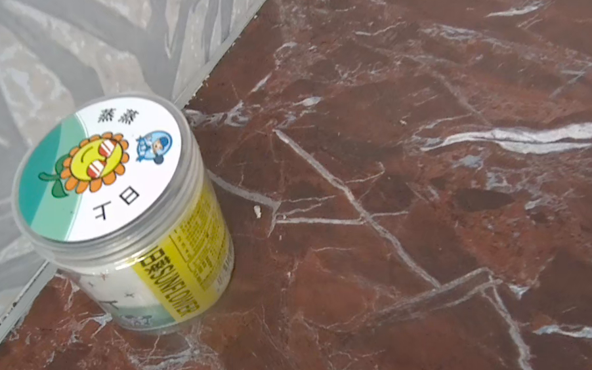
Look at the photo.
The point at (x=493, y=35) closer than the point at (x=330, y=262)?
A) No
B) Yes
A)
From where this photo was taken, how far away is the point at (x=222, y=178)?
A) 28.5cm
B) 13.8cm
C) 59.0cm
A)
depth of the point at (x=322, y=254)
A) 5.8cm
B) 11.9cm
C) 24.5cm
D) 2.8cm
C)
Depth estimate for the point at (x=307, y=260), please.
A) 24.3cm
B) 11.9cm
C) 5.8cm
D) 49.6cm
A)
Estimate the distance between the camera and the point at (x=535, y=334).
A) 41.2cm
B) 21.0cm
B)
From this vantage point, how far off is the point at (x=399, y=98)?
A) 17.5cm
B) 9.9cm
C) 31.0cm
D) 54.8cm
C)
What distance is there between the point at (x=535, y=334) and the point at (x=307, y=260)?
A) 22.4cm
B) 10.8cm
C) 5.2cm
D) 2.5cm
B)
